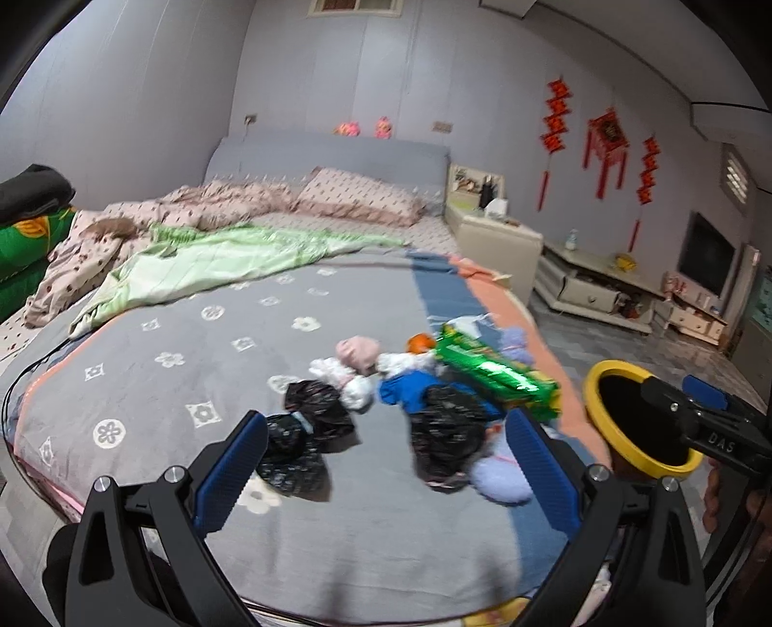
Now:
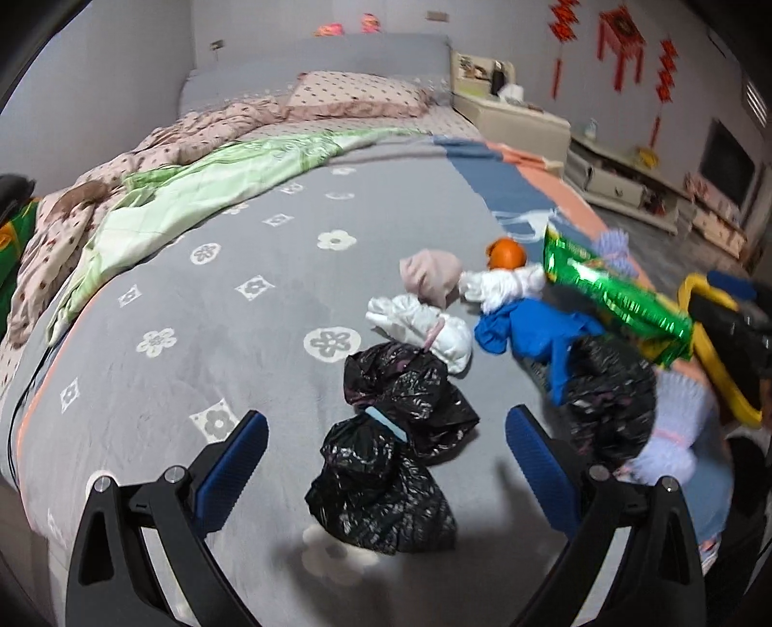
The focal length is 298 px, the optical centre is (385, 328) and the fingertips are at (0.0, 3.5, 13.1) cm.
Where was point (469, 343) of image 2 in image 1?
[368, 393]
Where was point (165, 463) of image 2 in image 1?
[162, 425]
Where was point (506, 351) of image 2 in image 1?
[398, 403]
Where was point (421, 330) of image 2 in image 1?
[338, 378]
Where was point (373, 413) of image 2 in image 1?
[296, 415]
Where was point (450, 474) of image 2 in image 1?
[336, 460]
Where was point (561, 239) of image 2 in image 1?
[457, 333]
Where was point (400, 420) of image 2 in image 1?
[311, 419]
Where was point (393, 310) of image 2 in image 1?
[324, 365]
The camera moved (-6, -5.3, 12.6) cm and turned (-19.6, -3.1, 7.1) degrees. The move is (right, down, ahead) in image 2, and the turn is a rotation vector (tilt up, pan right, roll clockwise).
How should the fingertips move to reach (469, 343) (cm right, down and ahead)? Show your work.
Same point in image 1: (368, 393)
Lens distortion: small
Without the rotation = (368, 393) rotated by (19.6, 3.1, -7.1) degrees = (386, 291)
Shift in x = 386 - 469 = -83 px
Pixels from centre = 386 - 385 = 1 px
Depth = (focal length * move right - pixels from centre * move ahead) / shift = (298 * (-6) - 1 * 12.6) / (-83) = (-1788 - 12.6) / (-83) = -1800.6 / (-83) = 21.7 cm
Right of the camera ≈ 6.3 cm
Down from the camera ≈ 1.1 cm
Offset = (right, down, depth) - fingertips = (6.3, 1.1, 21.7) - (0.0, 3.5, 13.1) = (6.3, -2.4, 8.6) cm
Between the fingers? no
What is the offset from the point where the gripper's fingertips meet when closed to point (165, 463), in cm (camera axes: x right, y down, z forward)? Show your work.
Same point in image 1: (162, 425)
Lens distortion: large, but it mostly cancels out here
Without the rotation = (162, 425) rotated by (19.6, 3.1, -7.1) degrees = (205, 342)
Shift in y = 342 - 463 = -121 px
Pixels from centre = 342 - 328 = 14 px
Depth = (focal length * move down - pixels from centre * move ahead) / shift = (298 * (-5.3) - 14 * 12.6) / (-121) = (-1579.4 - 176.4) / (-121) = -1755.8 / (-121) = 14.5 cm
Right of the camera ≈ -15.0 cm
Down from the camera ≈ 9.1 cm
Offset = (right, down, depth) - fingertips = (-15.0, 9.1, 14.5) - (0.0, 3.5, 13.1) = (-15.0, 5.6, 1.4) cm
Between the fingers? no
